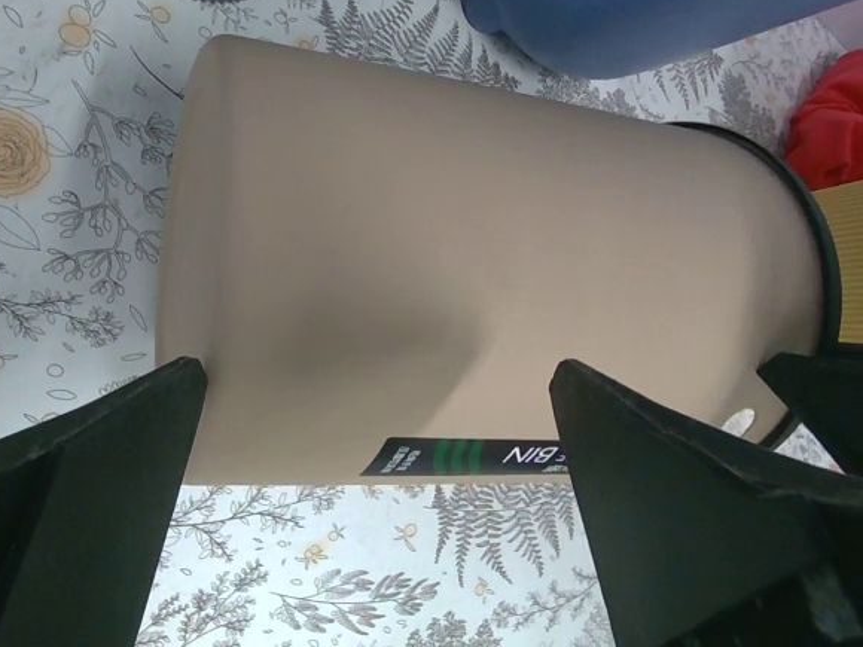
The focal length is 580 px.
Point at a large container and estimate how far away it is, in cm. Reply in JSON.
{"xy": [395, 244], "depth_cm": 16.3}
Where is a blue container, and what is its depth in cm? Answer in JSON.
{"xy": [600, 6], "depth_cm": 32.6}
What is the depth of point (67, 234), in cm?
26.3
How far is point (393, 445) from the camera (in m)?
0.179
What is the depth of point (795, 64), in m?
0.643
